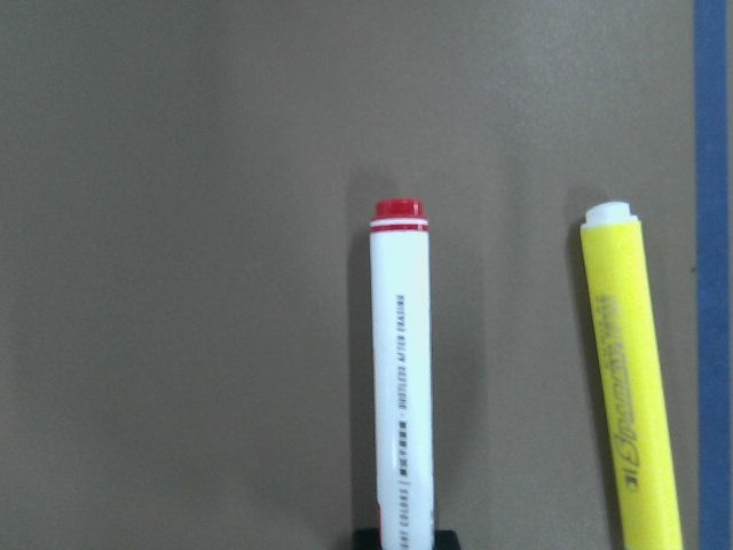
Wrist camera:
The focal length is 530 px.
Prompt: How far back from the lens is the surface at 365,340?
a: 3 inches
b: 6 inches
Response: b

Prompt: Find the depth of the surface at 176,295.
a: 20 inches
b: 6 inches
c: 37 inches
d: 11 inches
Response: b

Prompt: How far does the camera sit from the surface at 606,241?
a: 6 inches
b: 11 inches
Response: a

